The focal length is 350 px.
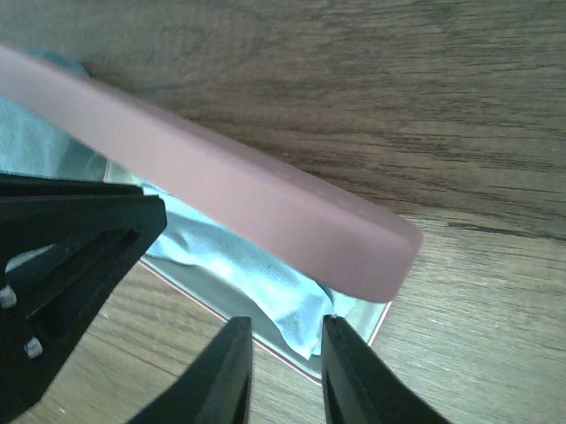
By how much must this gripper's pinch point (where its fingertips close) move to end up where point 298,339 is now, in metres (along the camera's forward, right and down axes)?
(0.050, 0.006, 0.020)

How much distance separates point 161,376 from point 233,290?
3.96 inches

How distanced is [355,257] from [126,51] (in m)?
0.190

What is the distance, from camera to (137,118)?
0.269 feet

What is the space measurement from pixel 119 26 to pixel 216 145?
16.3 centimetres

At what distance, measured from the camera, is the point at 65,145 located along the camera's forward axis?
0.180m

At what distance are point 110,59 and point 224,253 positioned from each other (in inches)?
5.29

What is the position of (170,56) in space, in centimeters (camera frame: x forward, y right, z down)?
(17.9, -5.8, -8.1)

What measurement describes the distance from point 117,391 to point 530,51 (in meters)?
0.307

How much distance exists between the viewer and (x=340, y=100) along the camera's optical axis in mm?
142

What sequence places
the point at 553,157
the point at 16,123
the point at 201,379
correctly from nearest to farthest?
the point at 201,379 → the point at 553,157 → the point at 16,123

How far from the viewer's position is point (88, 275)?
0.123 m

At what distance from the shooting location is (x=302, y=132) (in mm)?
152

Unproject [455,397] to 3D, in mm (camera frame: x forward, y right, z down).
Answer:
(140, 71, 76)

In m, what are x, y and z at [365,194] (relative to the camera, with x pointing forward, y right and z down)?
(0.143, 0.035, -0.007)

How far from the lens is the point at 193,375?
0.062 metres

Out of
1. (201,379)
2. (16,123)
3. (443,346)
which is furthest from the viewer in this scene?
(16,123)

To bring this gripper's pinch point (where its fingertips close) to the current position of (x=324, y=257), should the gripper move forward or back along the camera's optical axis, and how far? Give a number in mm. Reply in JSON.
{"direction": "back", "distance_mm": 28}

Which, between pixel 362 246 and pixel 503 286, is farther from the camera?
pixel 503 286

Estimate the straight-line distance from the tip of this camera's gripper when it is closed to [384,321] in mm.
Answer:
70

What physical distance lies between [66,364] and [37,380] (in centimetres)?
21.4

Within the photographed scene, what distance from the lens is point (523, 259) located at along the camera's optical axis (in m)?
0.121

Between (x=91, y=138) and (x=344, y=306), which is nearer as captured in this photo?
(x=91, y=138)

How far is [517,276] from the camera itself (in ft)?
0.403

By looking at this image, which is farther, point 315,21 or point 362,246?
point 315,21

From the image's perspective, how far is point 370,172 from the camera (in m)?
0.141

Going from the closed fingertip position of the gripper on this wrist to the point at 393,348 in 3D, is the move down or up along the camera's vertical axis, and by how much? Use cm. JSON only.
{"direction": "down", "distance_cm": 2.5}
